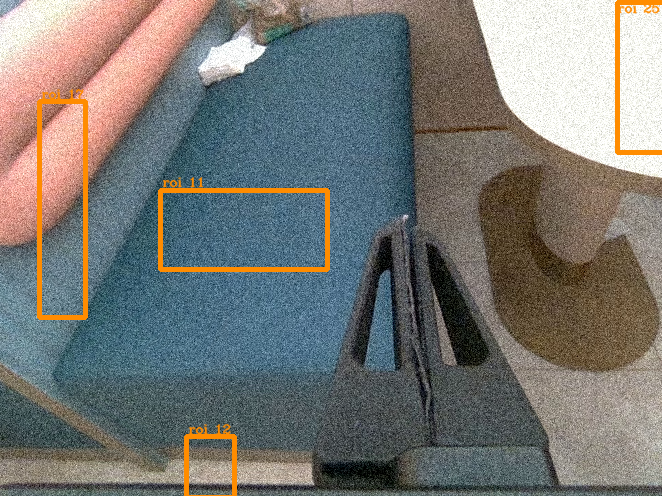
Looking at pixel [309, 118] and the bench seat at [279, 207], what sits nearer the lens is the bench seat at [279, 207].
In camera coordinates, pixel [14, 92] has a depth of 21 in.
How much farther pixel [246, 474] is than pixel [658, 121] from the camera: 21 in.
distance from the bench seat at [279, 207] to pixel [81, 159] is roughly 11 in
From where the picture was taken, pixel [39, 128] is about 22 in away.
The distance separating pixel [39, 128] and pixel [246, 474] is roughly 28 in.
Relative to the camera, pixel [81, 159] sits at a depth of 24 in.
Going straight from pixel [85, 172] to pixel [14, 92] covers 5 in.
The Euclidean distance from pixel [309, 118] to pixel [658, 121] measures 26 in.
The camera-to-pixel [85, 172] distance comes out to 25 in.
